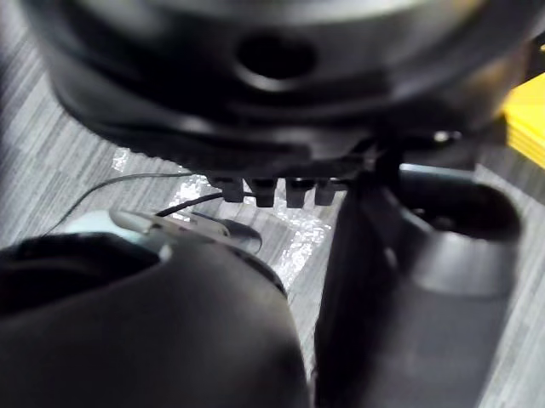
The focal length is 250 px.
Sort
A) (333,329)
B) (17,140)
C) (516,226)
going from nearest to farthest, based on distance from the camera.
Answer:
(516,226) < (333,329) < (17,140)

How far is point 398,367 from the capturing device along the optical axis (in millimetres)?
50

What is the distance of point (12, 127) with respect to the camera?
577mm

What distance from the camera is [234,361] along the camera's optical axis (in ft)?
0.21

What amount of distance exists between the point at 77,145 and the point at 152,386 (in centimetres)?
74.3

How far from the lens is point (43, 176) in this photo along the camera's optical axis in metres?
0.59

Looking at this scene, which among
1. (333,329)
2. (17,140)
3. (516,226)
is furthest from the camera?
(17,140)

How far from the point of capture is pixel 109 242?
0.08 m

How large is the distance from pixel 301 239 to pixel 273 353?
1.821ft

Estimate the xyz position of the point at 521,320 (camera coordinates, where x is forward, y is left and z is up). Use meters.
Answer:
(0.703, -0.664, -0.286)

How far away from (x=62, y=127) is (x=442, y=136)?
795 mm

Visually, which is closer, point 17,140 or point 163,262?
point 163,262

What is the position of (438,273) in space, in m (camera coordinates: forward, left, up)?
(0.041, -0.025, -0.009)

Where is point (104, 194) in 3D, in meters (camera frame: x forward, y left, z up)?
(0.599, 0.422, 0.057)

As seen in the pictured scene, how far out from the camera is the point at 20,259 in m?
0.06

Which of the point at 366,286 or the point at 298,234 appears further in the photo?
the point at 298,234

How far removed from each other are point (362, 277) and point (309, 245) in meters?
0.58

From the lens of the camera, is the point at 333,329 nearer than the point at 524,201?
Yes

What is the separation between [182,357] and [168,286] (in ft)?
0.06

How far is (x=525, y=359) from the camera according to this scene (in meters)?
0.71

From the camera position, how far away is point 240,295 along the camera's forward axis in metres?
0.08

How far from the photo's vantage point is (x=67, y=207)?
59.5 centimetres

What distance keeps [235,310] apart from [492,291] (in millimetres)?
61
